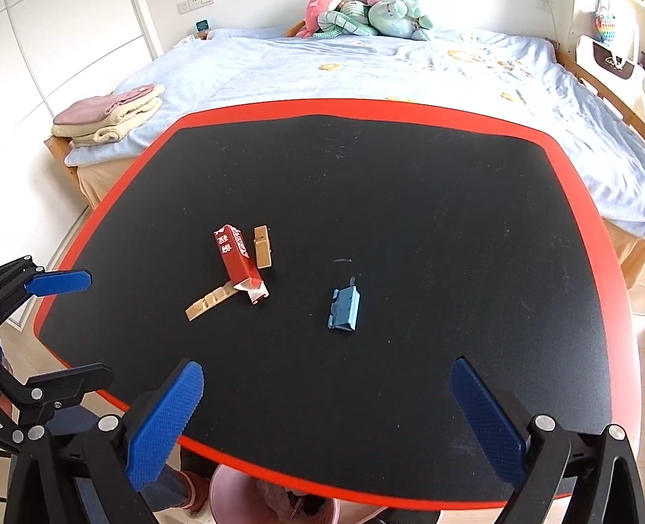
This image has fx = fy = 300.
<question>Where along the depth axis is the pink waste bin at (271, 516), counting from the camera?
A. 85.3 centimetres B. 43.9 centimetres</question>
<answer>B.</answer>
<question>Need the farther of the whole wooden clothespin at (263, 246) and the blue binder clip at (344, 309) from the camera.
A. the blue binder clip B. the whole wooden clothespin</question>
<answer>B.</answer>
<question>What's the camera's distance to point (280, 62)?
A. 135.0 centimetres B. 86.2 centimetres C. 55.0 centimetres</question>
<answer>B.</answer>
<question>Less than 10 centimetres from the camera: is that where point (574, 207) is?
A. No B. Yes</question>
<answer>A.</answer>
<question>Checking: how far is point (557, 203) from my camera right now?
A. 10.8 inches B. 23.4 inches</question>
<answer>A.</answer>
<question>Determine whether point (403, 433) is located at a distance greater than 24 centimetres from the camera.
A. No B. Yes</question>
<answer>A.</answer>
